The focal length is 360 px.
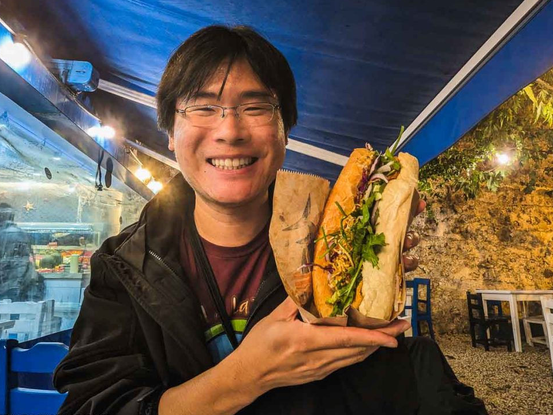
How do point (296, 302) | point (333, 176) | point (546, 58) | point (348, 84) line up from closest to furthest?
point (296, 302) → point (546, 58) → point (348, 84) → point (333, 176)

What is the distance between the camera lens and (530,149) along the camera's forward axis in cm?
793

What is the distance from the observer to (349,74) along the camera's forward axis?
2471 millimetres

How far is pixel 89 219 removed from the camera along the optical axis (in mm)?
4925

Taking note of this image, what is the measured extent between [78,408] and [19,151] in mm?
2870

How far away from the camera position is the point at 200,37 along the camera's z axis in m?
1.28

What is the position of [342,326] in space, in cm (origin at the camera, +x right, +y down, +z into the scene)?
(19, 34, 101)

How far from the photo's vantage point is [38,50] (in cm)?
315

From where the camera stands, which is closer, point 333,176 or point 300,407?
point 300,407

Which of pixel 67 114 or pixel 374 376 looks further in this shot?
pixel 67 114

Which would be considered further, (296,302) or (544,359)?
(544,359)

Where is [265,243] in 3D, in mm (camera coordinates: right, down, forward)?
(-42, 135, 1348)

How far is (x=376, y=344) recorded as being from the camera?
940 millimetres

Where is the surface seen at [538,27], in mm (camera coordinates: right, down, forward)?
(1158, -792, 1554)

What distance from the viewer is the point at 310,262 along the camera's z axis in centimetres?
119

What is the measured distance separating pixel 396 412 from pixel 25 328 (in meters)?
3.42

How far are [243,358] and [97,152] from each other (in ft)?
14.1

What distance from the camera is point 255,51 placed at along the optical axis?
1.26 meters

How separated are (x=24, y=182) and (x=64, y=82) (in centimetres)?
102

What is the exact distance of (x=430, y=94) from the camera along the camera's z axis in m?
2.46

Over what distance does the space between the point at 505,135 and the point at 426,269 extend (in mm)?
3413

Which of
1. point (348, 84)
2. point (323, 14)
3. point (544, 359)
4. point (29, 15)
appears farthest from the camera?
point (544, 359)

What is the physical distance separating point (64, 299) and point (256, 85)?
4000 millimetres
